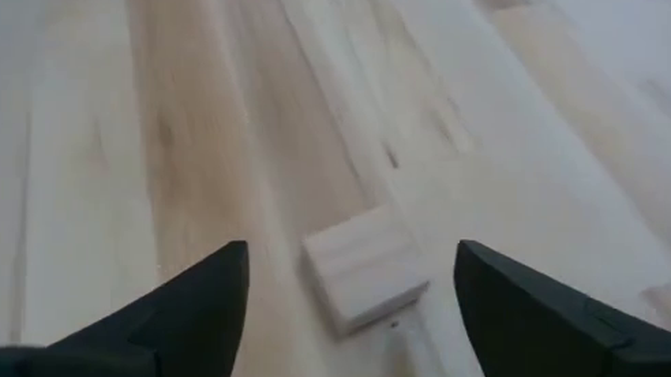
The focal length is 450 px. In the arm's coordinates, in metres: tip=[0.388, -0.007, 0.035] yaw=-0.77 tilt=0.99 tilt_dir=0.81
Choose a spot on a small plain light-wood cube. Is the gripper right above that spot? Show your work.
Small plain light-wood cube: at (364, 269)
Where the gripper would land: (350, 303)
Error right in the image ≈ 0.005 m
Error up in the image ≈ 0.011 m
Image right, in the arm's axes = (cos(yaw), sin(yaw)) = (cos(-0.77), sin(-0.77)) = (0.718, -0.696)
Image up, in the arm's axes = (-sin(yaw), cos(yaw)) = (0.696, 0.718)
Move = error right * image right + error up * image up = 0.005 * (0.718, -0.696) + 0.011 * (0.696, 0.718) = (0.011, 0.004) m
Goal = tip + move = (0.388, -0.007) + (0.011, 0.004) = (0.399, -0.003) m
Length of the move = sqrt(0.011^2 + 0.004^2) = 0.012 m
Lined up (within 0.02 m)? 0.012 < 0.02, so yes
